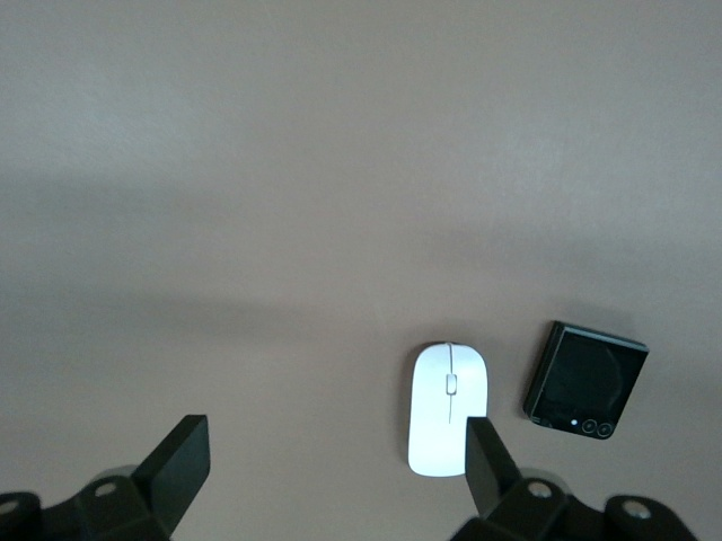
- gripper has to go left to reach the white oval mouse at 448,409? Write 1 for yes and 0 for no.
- 0
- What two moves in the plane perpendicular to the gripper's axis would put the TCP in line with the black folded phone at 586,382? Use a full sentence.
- The sideways and vertical offset from the gripper's axis to the black folded phone at 586,382 is 18.4 centimeters to the right and 3.8 centimeters down.
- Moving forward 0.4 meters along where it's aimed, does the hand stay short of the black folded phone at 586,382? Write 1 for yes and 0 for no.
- 0
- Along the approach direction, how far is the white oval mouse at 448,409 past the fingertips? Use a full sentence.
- Along the gripper's pointing direction, the white oval mouse at 448,409 lies ahead of the fingertips by 15.7 centimeters.
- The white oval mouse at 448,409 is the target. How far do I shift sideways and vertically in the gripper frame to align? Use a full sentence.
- To line the gripper up with the white oval mouse at 448,409 in its own frame, it should move 7.2 centimeters to the right and 5.2 centimeters down.
